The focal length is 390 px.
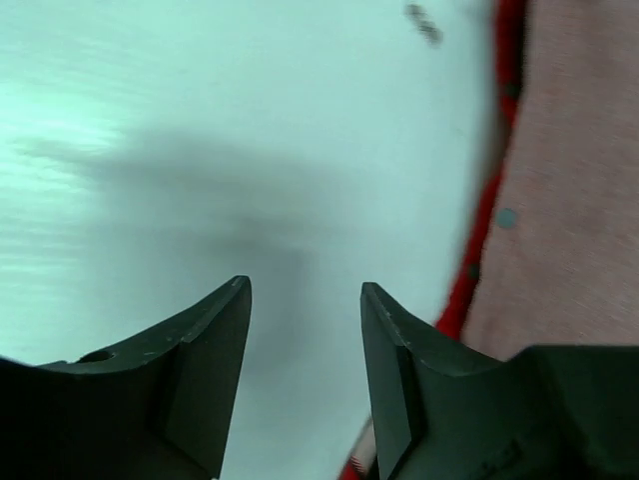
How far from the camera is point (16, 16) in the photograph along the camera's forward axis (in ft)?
0.505

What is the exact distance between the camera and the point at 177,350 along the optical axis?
0.081 meters

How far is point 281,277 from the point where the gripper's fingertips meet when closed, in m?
0.071

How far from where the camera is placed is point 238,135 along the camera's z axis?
19.7 centimetres

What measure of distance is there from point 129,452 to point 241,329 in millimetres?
72

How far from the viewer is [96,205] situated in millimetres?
176

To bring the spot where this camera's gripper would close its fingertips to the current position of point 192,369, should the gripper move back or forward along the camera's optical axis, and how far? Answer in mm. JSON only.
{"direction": "back", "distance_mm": 63}

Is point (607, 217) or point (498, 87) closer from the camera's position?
point (607, 217)

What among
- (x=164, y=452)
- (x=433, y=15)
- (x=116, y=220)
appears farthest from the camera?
(x=433, y=15)

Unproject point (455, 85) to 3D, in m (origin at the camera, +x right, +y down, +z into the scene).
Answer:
(0.088, -0.102, 0.251)

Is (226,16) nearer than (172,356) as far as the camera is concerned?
No

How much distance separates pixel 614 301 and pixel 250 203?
0.616ft

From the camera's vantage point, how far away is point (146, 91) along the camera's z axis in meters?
0.177

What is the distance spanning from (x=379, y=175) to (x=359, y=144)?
2.3 cm

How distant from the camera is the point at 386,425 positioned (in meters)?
0.087

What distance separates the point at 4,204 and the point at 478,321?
0.255 metres

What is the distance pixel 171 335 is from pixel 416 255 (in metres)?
0.195

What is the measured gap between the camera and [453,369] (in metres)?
0.065

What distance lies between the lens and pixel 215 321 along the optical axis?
10.4cm

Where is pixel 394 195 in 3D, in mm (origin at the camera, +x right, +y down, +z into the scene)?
(47, -30, 243)

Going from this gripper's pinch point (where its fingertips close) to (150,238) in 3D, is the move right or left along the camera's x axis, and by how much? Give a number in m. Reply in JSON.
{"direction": "left", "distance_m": 0.075}

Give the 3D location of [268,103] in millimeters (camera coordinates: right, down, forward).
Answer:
(-26, -72, 201)

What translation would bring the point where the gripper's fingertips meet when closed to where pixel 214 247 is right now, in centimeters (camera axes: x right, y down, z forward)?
(-4.8, -1.5, 5.1)

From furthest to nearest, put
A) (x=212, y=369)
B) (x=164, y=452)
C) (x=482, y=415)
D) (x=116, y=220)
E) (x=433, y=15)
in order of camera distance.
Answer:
(x=433, y=15)
(x=116, y=220)
(x=212, y=369)
(x=164, y=452)
(x=482, y=415)

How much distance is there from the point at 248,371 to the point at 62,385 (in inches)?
7.17

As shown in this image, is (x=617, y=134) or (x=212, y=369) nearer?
(x=212, y=369)

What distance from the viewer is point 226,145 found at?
0.641ft
